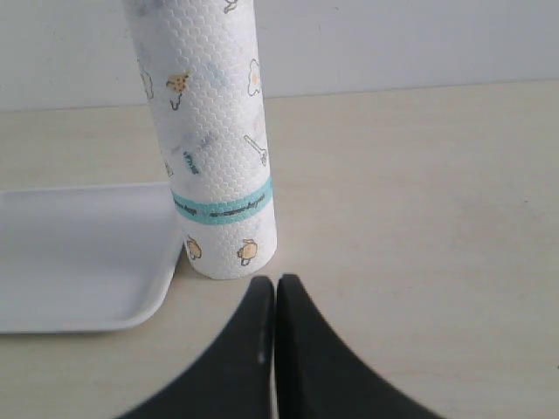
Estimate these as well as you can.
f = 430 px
To slide the tray at (90, 253) to the horizontal centre of the photo, which way should it move, left or right? Answer: right
Hand placement for shoving the paper towel roll toward the gripper: right or left side of it, from the camera's view? Answer: left
For a narrow frame that holds only half the photo, left or right, which half should go in so the part of the tray at (90, 253) is excluded? Answer: right
